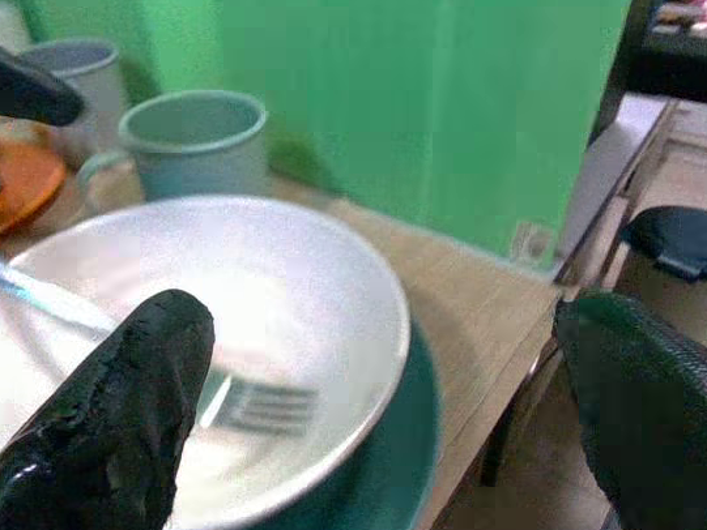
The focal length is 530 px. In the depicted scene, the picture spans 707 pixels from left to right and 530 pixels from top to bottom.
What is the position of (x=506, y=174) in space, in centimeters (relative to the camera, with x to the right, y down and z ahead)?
(8.3, -4.9, 28.7)

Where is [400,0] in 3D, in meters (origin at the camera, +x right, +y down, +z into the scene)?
(0.024, -0.136, 0.274)

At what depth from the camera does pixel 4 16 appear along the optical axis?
0.47 m

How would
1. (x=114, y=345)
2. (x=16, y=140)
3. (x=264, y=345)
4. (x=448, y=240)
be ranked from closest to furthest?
(x=114, y=345)
(x=264, y=345)
(x=448, y=240)
(x=16, y=140)

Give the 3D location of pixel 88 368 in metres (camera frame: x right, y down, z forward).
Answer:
(-0.035, 0.014, 0.069)

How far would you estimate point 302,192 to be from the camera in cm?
37.4

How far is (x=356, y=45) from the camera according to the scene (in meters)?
0.30

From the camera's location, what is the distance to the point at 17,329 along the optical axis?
193 mm

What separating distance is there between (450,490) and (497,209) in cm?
16.2

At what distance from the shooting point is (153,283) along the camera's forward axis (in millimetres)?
233

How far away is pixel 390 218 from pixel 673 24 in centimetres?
48.2

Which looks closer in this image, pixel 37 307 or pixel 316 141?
pixel 37 307

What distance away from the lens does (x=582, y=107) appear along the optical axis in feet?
0.81

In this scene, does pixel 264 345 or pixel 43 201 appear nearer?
pixel 264 345

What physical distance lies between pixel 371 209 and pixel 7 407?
0.24 metres

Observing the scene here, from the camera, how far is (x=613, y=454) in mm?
81

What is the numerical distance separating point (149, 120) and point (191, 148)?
0.06 meters

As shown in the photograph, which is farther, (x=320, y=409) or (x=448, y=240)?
(x=448, y=240)

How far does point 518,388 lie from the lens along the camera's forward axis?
0.810 feet

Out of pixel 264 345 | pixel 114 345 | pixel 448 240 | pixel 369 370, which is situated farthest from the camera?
pixel 448 240

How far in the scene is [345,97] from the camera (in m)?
0.32

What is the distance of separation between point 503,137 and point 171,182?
6.92 inches

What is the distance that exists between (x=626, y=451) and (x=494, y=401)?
163 mm
